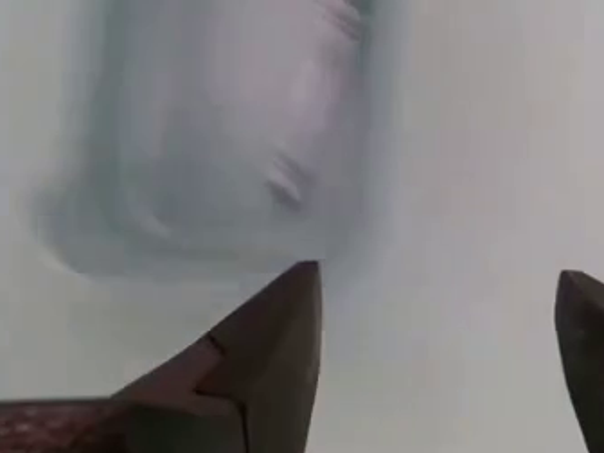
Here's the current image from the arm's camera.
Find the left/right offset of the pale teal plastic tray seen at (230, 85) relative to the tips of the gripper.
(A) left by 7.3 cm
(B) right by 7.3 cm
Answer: A
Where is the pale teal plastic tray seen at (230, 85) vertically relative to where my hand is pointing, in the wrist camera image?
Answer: Up by 1.6 cm.
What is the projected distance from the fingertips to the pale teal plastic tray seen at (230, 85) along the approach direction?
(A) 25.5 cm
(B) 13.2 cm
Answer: B
